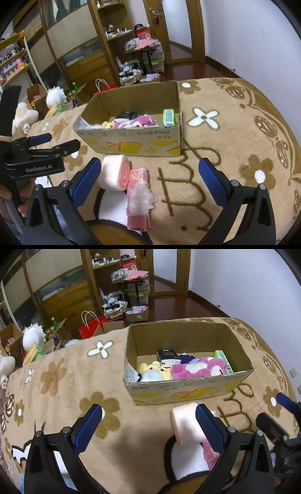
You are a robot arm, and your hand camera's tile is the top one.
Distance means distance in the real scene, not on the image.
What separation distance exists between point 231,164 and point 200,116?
159 mm

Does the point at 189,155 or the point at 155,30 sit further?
the point at 155,30

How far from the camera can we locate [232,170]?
0.191 metres

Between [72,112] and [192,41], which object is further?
[192,41]

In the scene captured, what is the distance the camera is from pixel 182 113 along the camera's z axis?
336 mm

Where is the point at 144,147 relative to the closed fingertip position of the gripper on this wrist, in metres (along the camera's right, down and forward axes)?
(-0.012, 0.008, 0.106)

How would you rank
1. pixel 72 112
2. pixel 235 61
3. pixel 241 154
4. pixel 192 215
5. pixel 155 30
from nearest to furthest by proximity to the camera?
pixel 192 215, pixel 241 154, pixel 72 112, pixel 235 61, pixel 155 30

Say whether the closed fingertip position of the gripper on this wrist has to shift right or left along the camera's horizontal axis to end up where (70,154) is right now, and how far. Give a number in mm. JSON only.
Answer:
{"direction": "left", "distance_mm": 112}

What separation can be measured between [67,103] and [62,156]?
43.35 inches

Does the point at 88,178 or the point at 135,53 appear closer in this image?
the point at 88,178

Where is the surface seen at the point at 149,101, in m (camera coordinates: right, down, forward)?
(-0.003, -0.066, 0.320)

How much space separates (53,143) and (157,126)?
0.496 meters

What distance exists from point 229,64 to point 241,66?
0.267 meters

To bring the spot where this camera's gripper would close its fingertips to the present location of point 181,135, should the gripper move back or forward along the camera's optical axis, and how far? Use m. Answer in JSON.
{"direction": "forward", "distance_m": 0.062}

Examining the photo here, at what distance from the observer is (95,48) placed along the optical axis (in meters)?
1.061

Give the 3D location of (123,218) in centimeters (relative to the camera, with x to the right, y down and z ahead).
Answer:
(-5.6, 19.4, 18.1)

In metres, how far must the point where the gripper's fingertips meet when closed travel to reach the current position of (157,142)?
0.086

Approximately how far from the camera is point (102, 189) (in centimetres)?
23.2

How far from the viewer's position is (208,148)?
241 mm

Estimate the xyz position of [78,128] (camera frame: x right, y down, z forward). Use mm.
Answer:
(-177, 7, 247)

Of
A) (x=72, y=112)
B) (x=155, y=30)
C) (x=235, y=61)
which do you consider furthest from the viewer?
(x=155, y=30)

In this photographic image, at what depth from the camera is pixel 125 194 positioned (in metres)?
0.217

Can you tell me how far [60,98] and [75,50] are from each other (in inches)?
27.88

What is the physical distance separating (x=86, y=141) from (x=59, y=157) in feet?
0.595

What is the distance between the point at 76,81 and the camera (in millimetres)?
1307

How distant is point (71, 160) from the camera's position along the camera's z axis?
1.005ft

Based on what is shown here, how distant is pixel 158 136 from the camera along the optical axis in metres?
0.201
